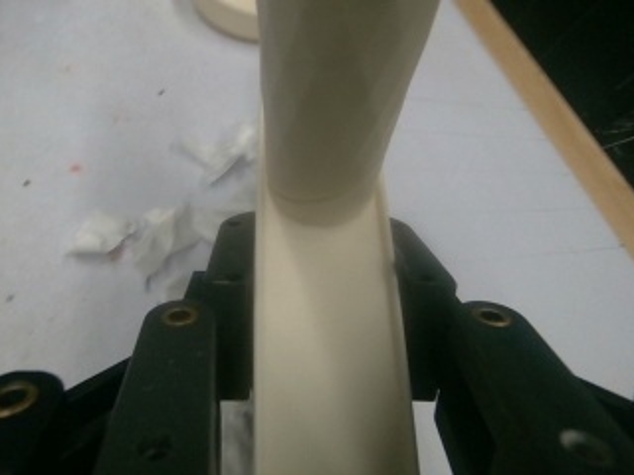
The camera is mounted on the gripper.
For this image, is the spot at pixel (417, 103) less than 40 cm away from the camera?
=> Yes
How far is the spot at pixel (452, 386) from where the picture was taken?
=> The range from the camera to the spot at pixel (452, 386) is 7.3 cm.
Estimate the distance between the camera and the spot at pixel (333, 167).
=> The z-distance from the camera to the spot at pixel (333, 167) is 8.5 cm.
What's the depth of the spot at pixel (444, 24) in this frame?
=> The camera sees the spot at pixel (444, 24) at a depth of 37.0 cm.
what's the real distance the spot at pixel (428, 222) to the spot at pixel (452, 386)
=> The spot at pixel (428, 222) and the spot at pixel (452, 386) sit about 16.6 cm from each other.
Can you estimate how far the spot at pixel (333, 167) is from the spot at pixel (292, 404)?
=> The spot at pixel (292, 404) and the spot at pixel (333, 167) are 4.4 cm apart.
Estimate the distance between the camera and the spot at pixel (292, 404).
=> The spot at pixel (292, 404) appears at a camera distance of 7.1 cm.
